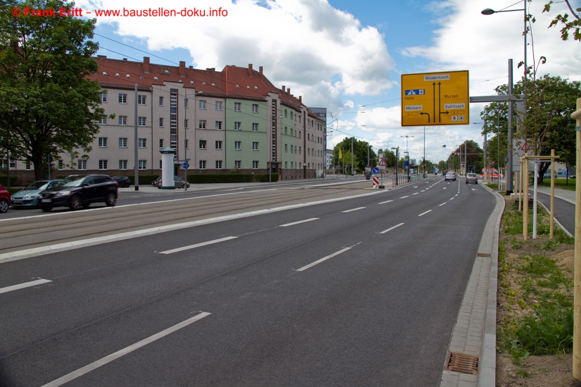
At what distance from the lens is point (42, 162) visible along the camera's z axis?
31.3 meters

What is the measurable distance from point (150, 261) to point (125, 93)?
55769 mm

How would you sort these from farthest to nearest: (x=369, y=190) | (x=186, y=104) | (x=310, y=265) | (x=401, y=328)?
(x=186, y=104) > (x=369, y=190) > (x=310, y=265) > (x=401, y=328)

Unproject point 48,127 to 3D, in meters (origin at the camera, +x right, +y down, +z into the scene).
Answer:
(-16.47, -4.49, 29.47)

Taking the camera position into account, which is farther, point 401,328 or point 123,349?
point 401,328

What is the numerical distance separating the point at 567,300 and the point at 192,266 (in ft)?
19.0

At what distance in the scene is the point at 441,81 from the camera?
19.9 meters

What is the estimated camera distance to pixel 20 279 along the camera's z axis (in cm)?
680

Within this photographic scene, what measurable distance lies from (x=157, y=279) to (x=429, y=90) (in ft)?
55.5

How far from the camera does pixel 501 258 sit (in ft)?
28.7

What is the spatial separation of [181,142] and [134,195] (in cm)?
3085

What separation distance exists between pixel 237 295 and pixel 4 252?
6079 millimetres

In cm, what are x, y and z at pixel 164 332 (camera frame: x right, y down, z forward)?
(-134, 148, 461)

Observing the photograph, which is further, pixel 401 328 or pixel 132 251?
pixel 132 251

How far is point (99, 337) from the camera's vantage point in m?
4.42

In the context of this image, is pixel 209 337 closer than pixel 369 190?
Yes

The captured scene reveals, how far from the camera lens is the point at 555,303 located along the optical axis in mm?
5433

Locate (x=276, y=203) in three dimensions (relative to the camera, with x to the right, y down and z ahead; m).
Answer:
(-0.75, 0.51, 23.03)

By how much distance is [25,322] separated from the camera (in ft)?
15.8

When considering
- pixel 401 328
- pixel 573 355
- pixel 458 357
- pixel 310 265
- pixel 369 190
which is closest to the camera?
pixel 573 355

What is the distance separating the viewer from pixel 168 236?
1138cm

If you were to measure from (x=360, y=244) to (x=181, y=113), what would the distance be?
5593 cm

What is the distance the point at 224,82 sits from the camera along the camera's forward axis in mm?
69493
